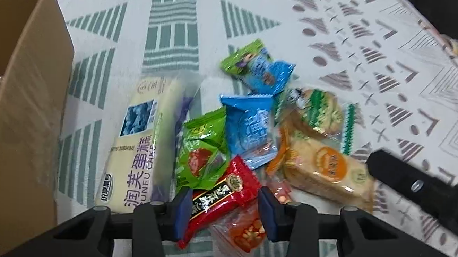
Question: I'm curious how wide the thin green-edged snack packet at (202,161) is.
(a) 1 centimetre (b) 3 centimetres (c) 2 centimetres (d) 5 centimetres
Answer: b

